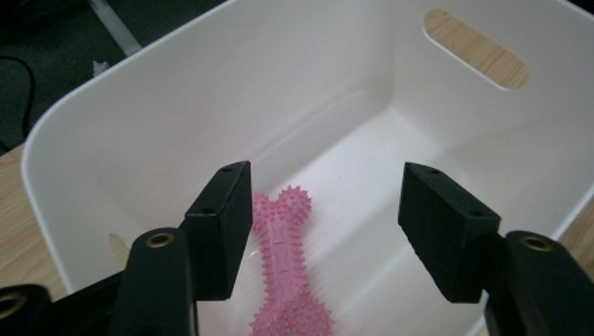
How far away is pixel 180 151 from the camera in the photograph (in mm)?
217

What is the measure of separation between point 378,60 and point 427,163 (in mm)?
104

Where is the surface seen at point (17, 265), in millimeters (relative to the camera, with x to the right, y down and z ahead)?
(-233, 81, 252)

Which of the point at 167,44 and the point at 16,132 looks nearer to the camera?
the point at 167,44

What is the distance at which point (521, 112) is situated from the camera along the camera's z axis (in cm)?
20.7

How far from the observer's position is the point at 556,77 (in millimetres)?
179

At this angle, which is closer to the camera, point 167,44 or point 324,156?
point 167,44

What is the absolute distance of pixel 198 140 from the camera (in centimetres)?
22.4

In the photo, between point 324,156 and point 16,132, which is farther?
point 16,132

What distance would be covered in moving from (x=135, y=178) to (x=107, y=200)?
27 mm

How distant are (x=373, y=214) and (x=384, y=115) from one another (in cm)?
10.2

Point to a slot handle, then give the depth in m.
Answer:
[478,48], 0.345 m

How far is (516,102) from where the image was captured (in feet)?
0.679

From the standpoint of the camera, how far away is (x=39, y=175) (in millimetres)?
127

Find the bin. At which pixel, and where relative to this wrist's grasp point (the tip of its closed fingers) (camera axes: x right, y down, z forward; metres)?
(174,98), offset (-0.084, -0.050, 0.070)

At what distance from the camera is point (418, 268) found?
246 mm

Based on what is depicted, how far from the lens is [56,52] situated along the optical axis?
1.242 m

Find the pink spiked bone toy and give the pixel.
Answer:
(286, 270)

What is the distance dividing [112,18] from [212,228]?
1.574 m

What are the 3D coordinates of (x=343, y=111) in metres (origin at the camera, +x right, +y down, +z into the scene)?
(0.046, -0.057, 0.302)
